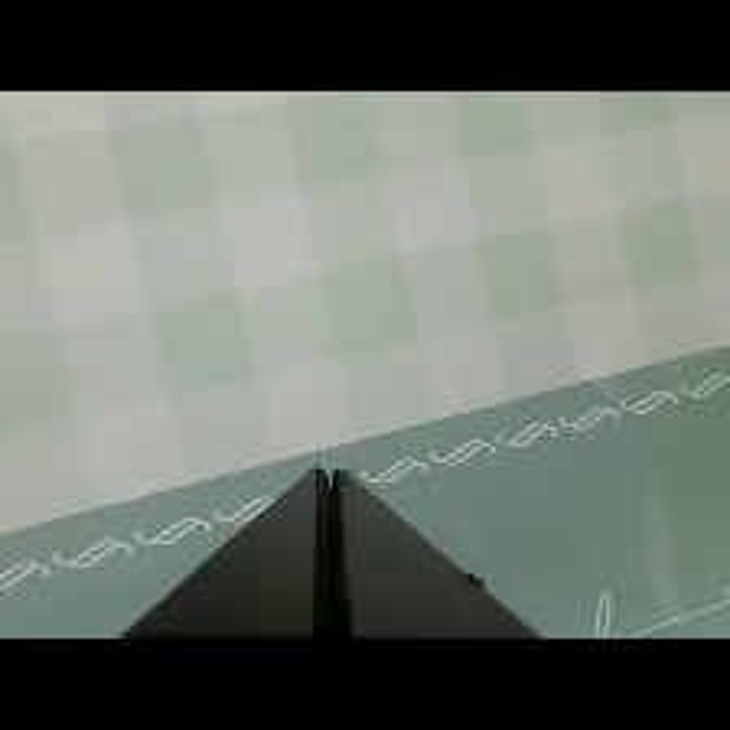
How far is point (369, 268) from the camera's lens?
35.9 centimetres

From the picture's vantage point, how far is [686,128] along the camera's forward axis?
395 millimetres

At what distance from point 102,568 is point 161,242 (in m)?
0.14

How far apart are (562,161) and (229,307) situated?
0.18 metres

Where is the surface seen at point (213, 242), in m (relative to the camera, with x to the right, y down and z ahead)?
(-0.055, -0.059, 0.343)

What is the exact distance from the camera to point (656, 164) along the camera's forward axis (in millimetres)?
392

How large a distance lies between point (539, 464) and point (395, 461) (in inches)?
2.87

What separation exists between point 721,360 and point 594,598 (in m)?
0.14

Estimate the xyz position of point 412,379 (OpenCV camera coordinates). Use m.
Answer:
(0.033, 0.001, 0.365)

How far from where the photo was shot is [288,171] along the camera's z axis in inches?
13.74

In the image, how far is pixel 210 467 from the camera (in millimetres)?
344

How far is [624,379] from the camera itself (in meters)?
0.39

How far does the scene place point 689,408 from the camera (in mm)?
399

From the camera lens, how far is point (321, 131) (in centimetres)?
35.2

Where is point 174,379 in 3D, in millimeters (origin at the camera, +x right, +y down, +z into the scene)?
(-72, 1, 340)

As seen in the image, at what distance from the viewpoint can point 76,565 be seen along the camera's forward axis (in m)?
0.33

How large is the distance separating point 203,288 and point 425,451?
0.13 m

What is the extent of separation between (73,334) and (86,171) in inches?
2.71
